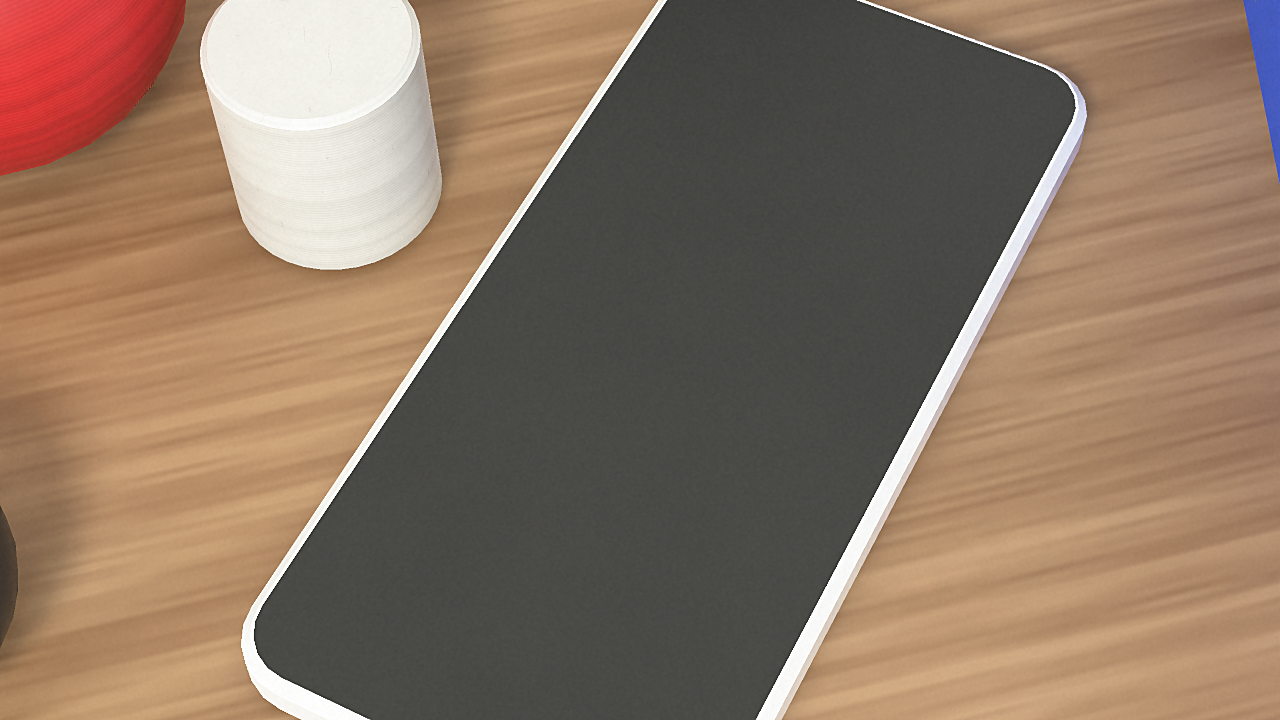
Question: dist the spot at pixel (298, 39) to the spot at pixel (113, 487) in inches? Write numbers in words.
Answer: Three inches

Question: What's the distance from my viewpoint to the cylinder located at (324, 125) in inches? Write numbers in words.
Answer: Fourteen inches

Question: Give me the range from the camera to the spot at pixel (113, 487). (in inches) Write numbers in words.
Answer: Fourteen inches

Question: What's the camera depth reading for the spot at pixel (705, 625) in inches? Write numbers in words.
Answer: Thirteen inches

Question: Looking at this photo, what's the depth of the spot at pixel (420, 198) in inches? Write numbers in words.
Answer: Fifteen inches

Question: What is the distance between the camera and the spot at pixel (956, 529) in inches? Write numbers in words.
Answer: Fourteen inches

Question: In this picture, how far from the camera is the spot at pixel (53, 47) in inches? Write numbers in words.
Answer: Fourteen inches

Question: Work out how far the spot at pixel (488, 431) is from the camera's viewpoint. (in inches) Write numbers in words.
Answer: Fourteen inches

